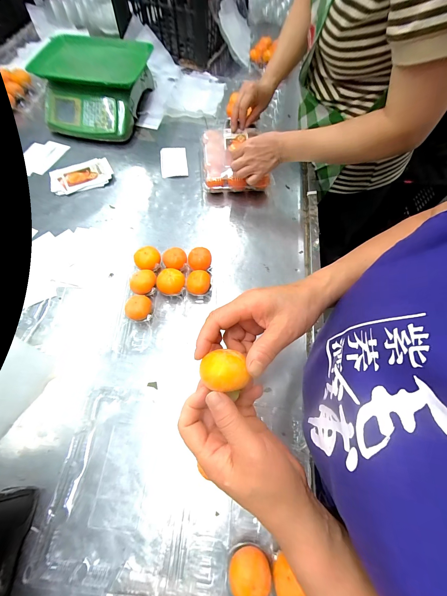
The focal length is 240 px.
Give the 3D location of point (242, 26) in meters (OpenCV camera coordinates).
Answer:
(0.070, -1.032, 0.921)

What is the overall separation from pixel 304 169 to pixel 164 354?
58.1 centimetres

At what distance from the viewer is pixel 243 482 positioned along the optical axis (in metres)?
0.194

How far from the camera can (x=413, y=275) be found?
0.186 metres

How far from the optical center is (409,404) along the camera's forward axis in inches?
6.19

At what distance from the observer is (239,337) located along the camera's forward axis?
282mm

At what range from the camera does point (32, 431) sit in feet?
1.246

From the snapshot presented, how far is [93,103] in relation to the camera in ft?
2.140

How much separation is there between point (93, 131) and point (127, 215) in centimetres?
29.7

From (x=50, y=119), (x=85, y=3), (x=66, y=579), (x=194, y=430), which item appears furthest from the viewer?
(x=85, y=3)

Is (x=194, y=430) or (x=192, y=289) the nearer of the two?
(x=194, y=430)

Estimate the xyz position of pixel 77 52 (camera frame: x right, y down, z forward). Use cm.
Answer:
(-42.6, -71.4, 70.6)

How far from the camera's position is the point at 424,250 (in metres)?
0.191

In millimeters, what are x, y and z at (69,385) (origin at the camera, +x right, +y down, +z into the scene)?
(-260, 148, 409)

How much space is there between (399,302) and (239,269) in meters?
0.348

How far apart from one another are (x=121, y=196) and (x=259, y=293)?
52.6 centimetres

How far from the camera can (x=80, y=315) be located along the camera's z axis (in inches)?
18.15

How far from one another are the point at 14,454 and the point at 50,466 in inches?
2.47

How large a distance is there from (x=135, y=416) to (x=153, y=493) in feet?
0.348

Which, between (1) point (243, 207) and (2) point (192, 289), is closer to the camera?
(2) point (192, 289)

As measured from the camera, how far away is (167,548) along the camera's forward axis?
12.53 inches

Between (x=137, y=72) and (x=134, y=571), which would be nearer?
(x=134, y=571)

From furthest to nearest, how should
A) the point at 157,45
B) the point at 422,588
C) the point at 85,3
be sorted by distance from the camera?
the point at 85,3
the point at 157,45
the point at 422,588
